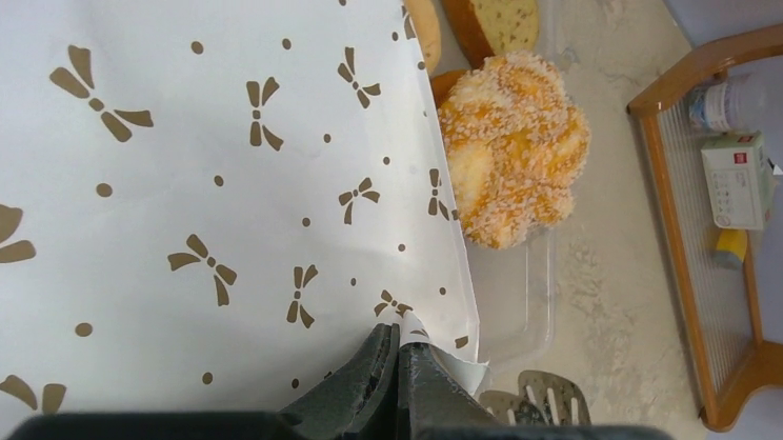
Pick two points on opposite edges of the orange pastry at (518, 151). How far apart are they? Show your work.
True size ≈ 10.5 cm
Opposite edges: (497, 56), (536, 226)
Size in the image = sqrt((536 - 497)^2 + (226 - 56)^2) = 174 px
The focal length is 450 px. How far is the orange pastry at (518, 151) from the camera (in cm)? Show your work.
Distance = focal length * true size / size in the image = 450 * 10.5 / 174 = 27.2 cm
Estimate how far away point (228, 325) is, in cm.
12.1
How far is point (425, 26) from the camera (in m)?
0.255
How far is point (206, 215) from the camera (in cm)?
11.9
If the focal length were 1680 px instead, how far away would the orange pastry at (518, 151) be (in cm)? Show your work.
Distance = focal length * true size / size in the image = 1680 * 10.5 / 174 = 101.4 cm
